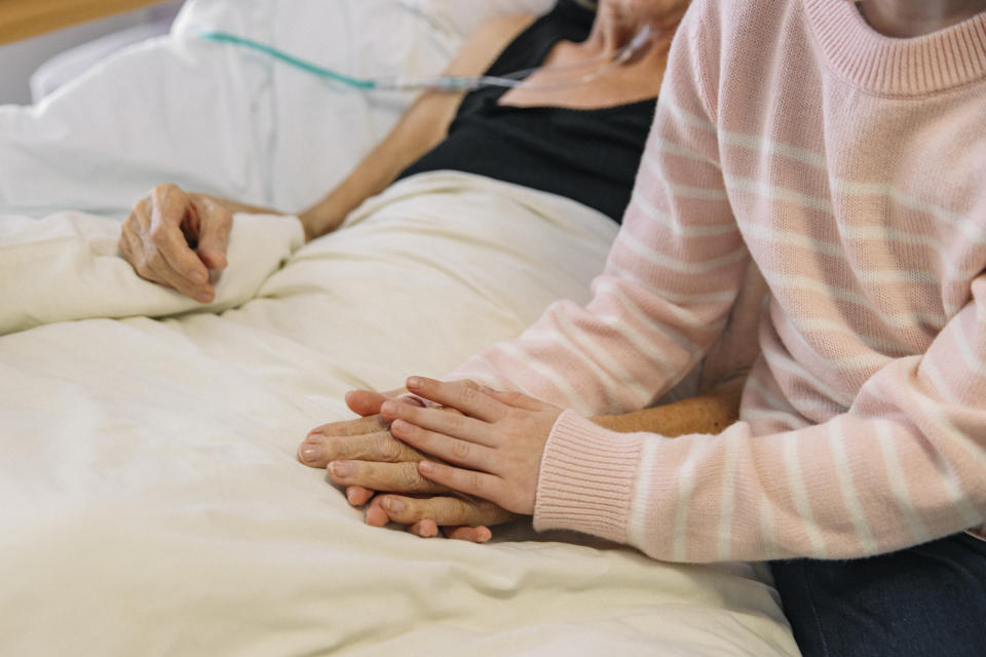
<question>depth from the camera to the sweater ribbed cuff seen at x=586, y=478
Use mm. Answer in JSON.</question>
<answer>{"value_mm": 1048}</answer>
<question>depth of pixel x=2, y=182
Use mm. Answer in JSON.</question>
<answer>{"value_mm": 1420}</answer>
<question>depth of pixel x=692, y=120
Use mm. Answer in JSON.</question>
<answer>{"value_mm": 1119}</answer>
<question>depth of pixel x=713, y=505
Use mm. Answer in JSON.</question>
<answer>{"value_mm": 1033}</answer>
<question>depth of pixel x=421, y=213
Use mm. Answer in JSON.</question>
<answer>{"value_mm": 1441}</answer>
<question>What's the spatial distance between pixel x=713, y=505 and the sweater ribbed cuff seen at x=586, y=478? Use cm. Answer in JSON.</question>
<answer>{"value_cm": 9.1}</answer>
